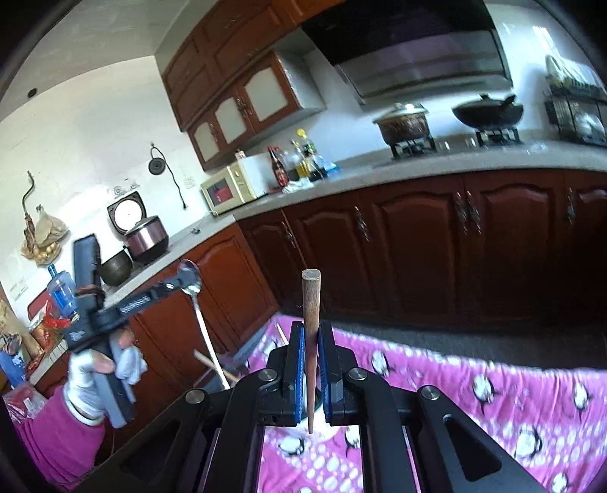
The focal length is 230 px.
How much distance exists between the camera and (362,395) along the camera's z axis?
2.74 inches

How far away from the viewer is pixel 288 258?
4.210 ft

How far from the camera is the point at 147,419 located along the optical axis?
0.881 meters

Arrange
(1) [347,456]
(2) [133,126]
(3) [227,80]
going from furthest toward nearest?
(2) [133,126] → (3) [227,80] → (1) [347,456]

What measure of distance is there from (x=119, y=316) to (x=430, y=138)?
3.631 feet

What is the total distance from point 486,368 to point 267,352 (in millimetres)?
472

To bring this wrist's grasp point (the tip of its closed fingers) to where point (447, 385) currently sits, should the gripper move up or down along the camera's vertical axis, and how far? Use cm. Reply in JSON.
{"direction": "down", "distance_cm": 14.3}

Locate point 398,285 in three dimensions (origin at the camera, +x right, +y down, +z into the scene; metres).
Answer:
(0.405, 0.071, 0.976)

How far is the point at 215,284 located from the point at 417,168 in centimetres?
113.3

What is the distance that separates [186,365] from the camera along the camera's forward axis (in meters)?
1.094

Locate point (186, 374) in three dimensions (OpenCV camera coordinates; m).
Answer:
(-0.669, 0.586, 1.093)

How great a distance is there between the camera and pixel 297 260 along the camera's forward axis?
1.246m

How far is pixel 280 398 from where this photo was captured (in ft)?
0.238

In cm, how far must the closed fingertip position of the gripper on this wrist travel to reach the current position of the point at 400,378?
30.4

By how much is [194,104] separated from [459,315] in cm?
211.5

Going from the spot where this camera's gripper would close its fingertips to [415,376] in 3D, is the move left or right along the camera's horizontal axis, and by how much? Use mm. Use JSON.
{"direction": "right", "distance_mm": 179}

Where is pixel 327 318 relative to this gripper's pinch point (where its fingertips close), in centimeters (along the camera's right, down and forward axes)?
(12.6, 26.1, 126.8)

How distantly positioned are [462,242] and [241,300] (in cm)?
120.5

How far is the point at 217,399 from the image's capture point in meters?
0.070

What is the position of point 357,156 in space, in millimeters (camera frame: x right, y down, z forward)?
(309, -688, 1281)

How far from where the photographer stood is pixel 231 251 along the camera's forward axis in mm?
1325

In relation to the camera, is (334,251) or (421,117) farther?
(334,251)

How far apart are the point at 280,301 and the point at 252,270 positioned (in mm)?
298

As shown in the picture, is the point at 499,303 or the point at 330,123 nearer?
the point at 499,303

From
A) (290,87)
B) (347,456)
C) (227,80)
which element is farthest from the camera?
(227,80)

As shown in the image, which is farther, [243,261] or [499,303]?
[243,261]

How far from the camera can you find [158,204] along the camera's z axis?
4.663 ft
